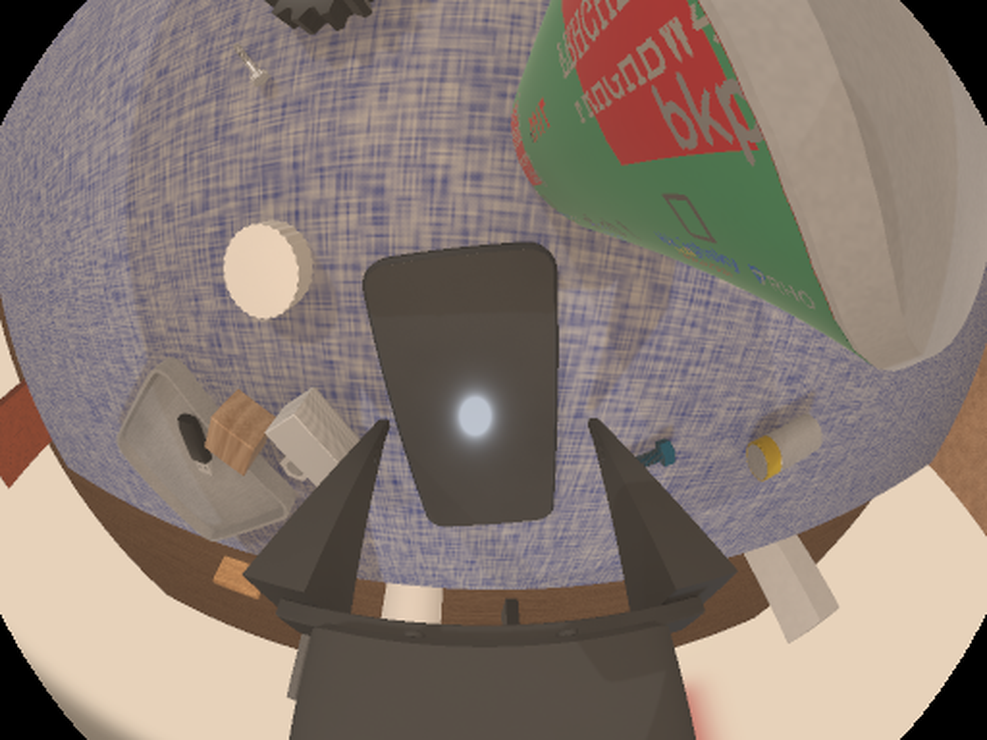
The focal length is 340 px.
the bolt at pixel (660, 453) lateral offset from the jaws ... Right 8.6 centimeters
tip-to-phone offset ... Left 0.6 centimeters; up 2.5 centimeters; back 0.3 centimeters
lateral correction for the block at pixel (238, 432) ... Left
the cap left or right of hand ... Left
